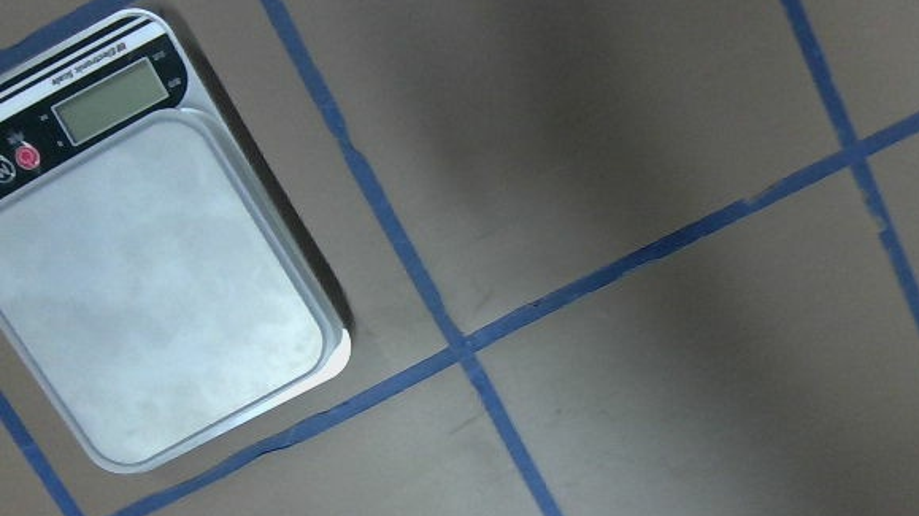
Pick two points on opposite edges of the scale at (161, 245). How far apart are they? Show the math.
Physical size ≈ 20.4 cm
Opposite edges: (31, 57), (235, 425)
Size in pixels = √((235 − 31)² + (425 − 57)²) = 421 px
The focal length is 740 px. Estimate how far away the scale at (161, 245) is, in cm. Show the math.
Distance = focal length × physical size ÷ size in pixels = 740 × 20.4 ÷ 421 = 35.9 cm
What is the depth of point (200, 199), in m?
0.35
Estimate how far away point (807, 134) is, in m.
0.40
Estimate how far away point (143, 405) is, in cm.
36.8
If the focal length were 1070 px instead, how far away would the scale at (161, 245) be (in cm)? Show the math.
Distance = focal length × physical size ÷ size in pixels = 1070 × 20.4 ÷ 421 = 51.8 cm
